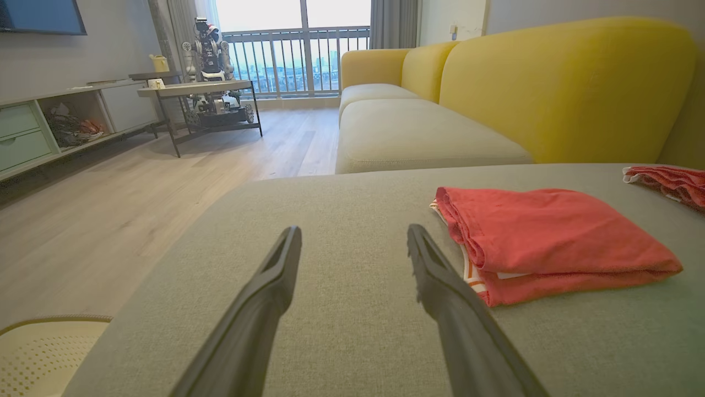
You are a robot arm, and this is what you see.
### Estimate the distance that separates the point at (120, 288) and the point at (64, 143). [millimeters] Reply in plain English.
Going straight from the point at (120, 288) to the point at (64, 143) covers 1683 millimeters.

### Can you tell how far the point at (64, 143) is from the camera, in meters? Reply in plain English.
The point at (64, 143) appears at a camera distance of 1.72 meters.

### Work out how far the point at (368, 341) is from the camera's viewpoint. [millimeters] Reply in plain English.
Measured from the camera, the point at (368, 341) is 226 millimeters away.

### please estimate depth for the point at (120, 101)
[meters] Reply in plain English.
From where the picture was taken, the point at (120, 101) is about 2.04 meters away.

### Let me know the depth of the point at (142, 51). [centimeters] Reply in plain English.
From the lens, the point at (142, 51) is about 264 centimeters away.

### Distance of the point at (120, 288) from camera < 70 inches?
yep

